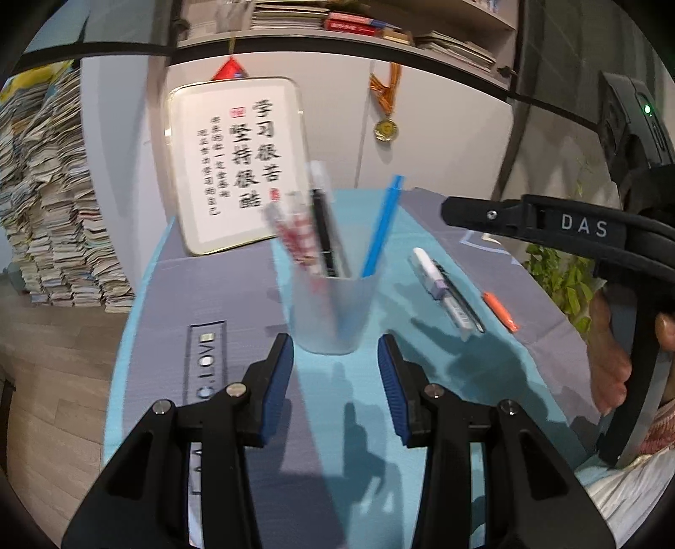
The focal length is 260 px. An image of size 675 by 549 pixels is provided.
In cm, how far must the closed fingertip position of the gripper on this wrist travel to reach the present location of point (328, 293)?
4.9

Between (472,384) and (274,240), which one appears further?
(274,240)

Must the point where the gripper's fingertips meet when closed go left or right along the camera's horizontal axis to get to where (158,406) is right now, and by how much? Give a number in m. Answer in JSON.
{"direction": "left", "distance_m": 0.059}

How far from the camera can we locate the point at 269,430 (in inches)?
2.72

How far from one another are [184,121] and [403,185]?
0.65m

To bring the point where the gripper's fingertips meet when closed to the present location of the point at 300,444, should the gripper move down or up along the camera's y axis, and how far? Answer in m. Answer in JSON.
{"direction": "down", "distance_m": 0.091}

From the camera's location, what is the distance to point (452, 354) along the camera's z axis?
0.24m

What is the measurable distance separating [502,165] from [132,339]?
1101 mm

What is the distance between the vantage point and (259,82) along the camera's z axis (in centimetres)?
28.3

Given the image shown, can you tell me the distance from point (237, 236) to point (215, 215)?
0.141 ft

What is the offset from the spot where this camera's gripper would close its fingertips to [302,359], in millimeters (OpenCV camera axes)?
(-33, 40, 91)

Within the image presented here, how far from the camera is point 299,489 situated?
13.4 centimetres

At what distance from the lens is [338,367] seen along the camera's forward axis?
0.720ft

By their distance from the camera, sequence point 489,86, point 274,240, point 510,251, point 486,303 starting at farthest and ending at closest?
point 510,251
point 489,86
point 274,240
point 486,303

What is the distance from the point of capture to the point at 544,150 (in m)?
0.61

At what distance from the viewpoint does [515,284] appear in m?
0.34

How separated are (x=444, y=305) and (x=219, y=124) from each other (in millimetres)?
367

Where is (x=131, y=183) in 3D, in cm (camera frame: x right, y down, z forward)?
(-54.1, -23.9, 48.2)

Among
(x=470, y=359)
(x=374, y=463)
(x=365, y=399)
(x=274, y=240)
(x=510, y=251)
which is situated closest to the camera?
(x=374, y=463)

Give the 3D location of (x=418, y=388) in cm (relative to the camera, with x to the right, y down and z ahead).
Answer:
(2.8, 3.9, 8.1)

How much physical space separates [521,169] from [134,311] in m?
1.14

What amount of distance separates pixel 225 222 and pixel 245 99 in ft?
0.59

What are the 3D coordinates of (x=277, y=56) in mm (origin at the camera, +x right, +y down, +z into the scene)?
(-144, -516, 435)

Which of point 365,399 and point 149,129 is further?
point 149,129

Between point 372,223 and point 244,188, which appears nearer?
point 244,188

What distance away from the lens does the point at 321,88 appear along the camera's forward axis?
0.52m

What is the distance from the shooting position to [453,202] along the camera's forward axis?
0.477 ft
